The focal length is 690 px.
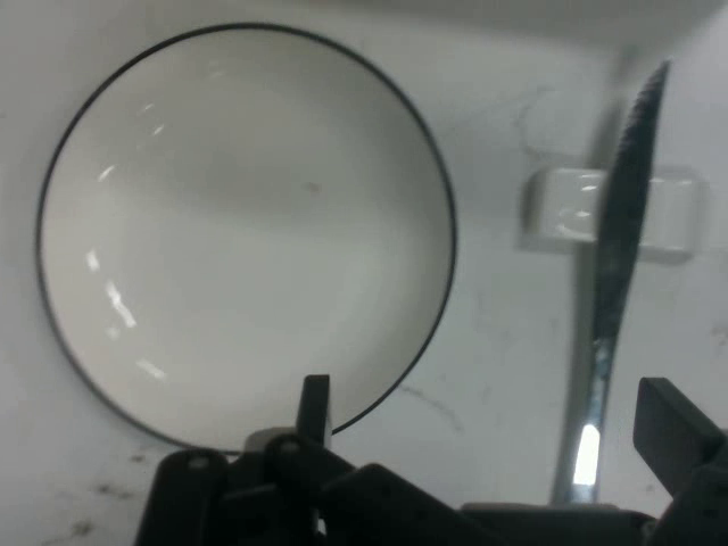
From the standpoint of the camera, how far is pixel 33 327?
1.045 feet

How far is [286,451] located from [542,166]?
0.21 metres

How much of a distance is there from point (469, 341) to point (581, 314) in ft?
0.16

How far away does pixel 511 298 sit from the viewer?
0.991ft

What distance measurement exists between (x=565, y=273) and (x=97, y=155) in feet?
0.69

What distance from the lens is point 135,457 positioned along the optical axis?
1.034ft

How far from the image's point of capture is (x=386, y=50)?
30.7 cm

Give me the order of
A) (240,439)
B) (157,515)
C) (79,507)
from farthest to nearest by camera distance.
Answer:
(79,507), (240,439), (157,515)

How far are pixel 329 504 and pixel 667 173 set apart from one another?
243 mm

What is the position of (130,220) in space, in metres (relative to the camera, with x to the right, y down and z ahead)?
(-0.105, -0.023, 0.310)

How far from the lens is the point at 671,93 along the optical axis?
29.6 centimetres

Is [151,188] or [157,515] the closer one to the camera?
[157,515]

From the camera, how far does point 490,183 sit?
0.993 ft

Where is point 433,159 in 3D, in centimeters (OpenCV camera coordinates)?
(2.8, -4.6, 28.3)

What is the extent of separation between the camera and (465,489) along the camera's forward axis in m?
0.30

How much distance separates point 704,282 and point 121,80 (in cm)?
26.2

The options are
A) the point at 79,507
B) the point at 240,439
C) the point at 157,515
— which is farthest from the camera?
the point at 79,507

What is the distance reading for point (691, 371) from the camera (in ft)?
0.97

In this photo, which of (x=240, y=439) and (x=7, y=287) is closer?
(x=240, y=439)

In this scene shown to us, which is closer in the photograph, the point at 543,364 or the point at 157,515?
the point at 157,515

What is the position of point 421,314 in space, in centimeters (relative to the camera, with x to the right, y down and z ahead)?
(2.4, 1.8, 29.4)

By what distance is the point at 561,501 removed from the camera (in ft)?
0.99
